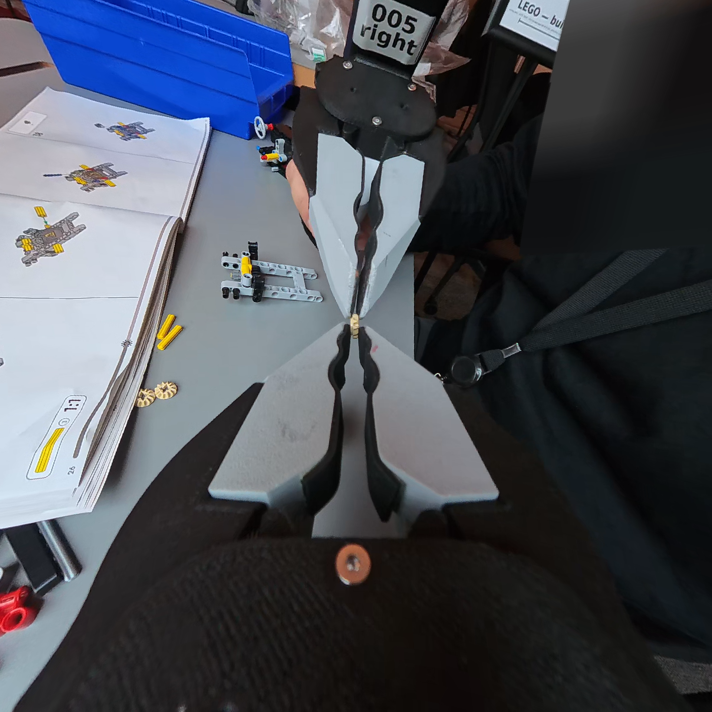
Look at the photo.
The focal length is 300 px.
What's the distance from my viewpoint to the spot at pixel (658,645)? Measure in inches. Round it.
Depth: 8 in.
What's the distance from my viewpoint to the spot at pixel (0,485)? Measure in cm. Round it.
Around 14 cm.
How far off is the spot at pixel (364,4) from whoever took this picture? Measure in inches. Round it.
6 in.
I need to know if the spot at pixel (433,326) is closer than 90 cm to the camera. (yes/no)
yes
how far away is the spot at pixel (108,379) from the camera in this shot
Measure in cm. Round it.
18 cm from the camera.
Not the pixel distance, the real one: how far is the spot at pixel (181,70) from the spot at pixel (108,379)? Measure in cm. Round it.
roughly 45 cm
